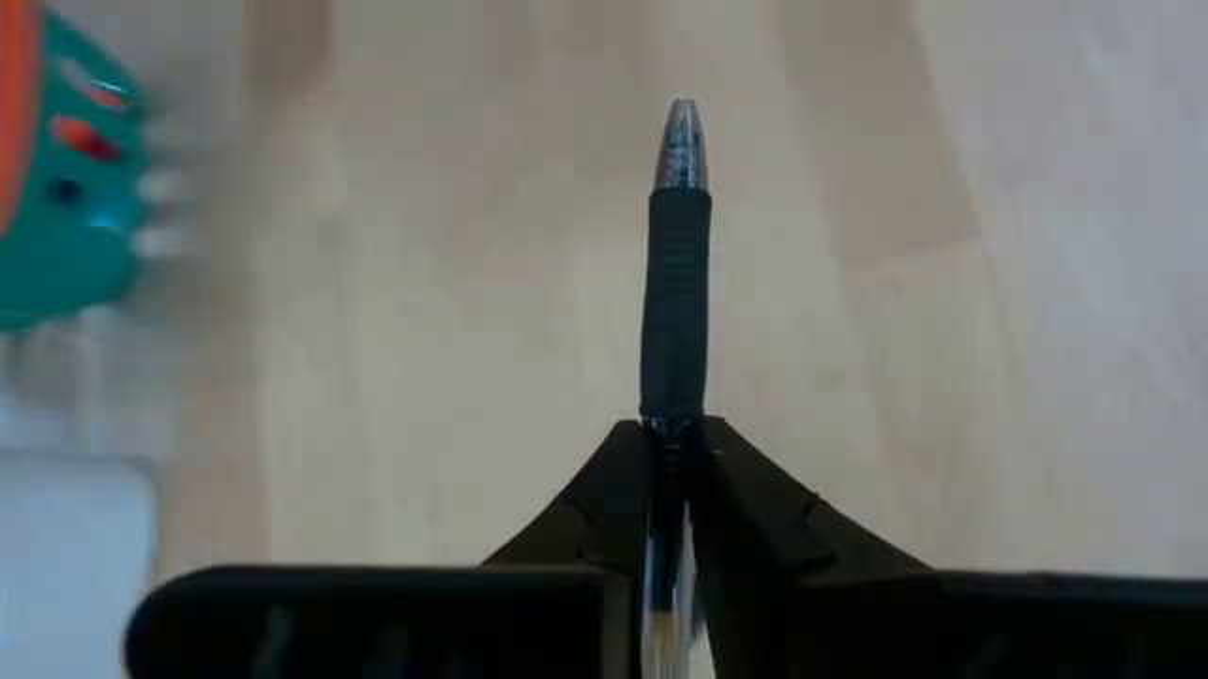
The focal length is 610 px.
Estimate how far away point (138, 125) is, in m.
0.28
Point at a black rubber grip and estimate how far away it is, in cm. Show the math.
Location: (682, 206)
Endpoints: (672, 418), (678, 190)
Size in pixels = √((678 - 672)² + (418 - 190)²) = 228 px
Physical size ≈ 3.7 cm
Depth = focal length · physical size / size in pixels = 610 · 3.7 / 228 = 9.9 cm
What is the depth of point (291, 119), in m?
0.27
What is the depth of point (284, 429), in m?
0.25
